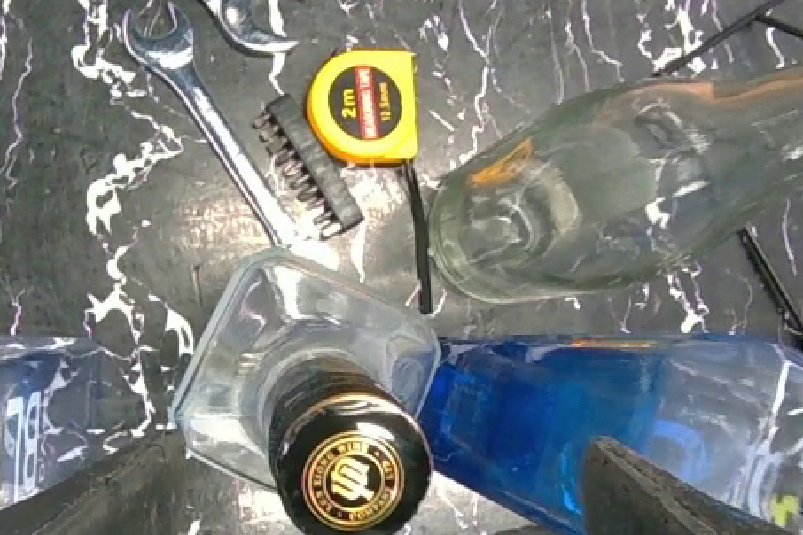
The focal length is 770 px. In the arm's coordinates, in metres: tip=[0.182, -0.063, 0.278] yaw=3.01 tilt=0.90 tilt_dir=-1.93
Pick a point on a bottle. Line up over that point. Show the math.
Bottle: at (647, 167)
Where the gripper would land: (379, 447)
Error right in the picture ~ 0.114 m
Error up in the picture ~ 0.080 m
Picture right, in the arm's axes = (cos(yaw), sin(yaw)) = (cos(3.01), sin(3.01)) = (-0.991, 0.131)
Picture up, in the arm's axes = (-sin(yaw), cos(yaw)) = (-0.131, -0.991)
Move = error right * picture right + error up * picture up = 0.114 * (-0.991, 0.131) + 0.080 * (-0.131, -0.991) = (-0.123, -0.064) m
New position = tip + move = (0.182, -0.063) + (-0.123, -0.064) = (0.059, -0.127) m
Length of the move = sqrt((-0.123)**2 + (-0.064)**2) = 0.139 m
Lined up already (within 0.02 m)? 0.139 >= 0.02, so no
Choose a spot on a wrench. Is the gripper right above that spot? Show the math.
Wrench: at (163, 52)
Where the gripper would land: (379, 447)
Error right in the picture ~ -0.042 m
Error up in the picture ~ 0.171 m
Picture right, in the arm's axes = (cos(yaw), sin(yaw)) = (cos(3.01), sin(3.01)) = (-0.991, 0.131)
Picture up, in the arm's axes = (-sin(yaw), cos(yaw)) = (-0.131, -0.991)
Move = error right * picture right + error up * picture up = -0.042 * (-0.991, 0.131) + 0.171 * (-0.131, -0.991) = (0.019, -0.175) m
New position = tip + move = (0.182, -0.063) + (0.019, -0.175) = (0.201, -0.238) m
Length of the move = sqrt(0.019**2 + (-0.175)**2) = 0.176 m
Lined up (within 0.02 m)? 0.176 >= 0.02, so no
